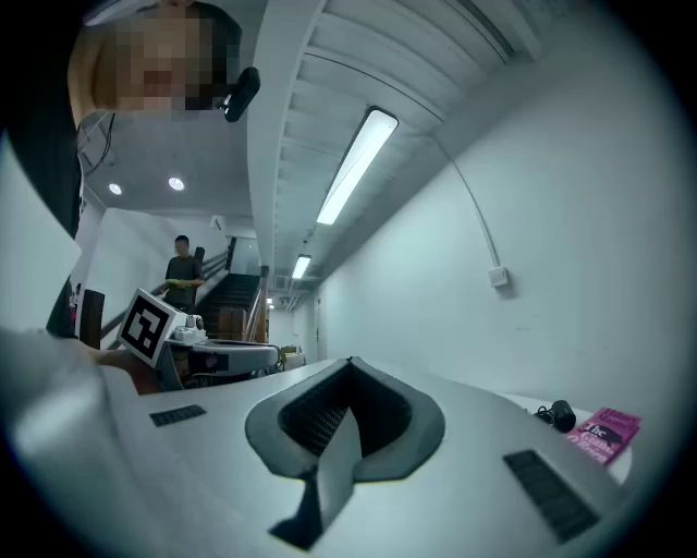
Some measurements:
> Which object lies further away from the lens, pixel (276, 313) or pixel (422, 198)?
It would be pixel (276, 313).
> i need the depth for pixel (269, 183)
Estimated at 1.27 metres.
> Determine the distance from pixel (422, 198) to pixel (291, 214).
Looks like 1.60 metres.
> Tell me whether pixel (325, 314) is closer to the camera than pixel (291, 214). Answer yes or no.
no
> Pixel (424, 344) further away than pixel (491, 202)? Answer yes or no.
yes
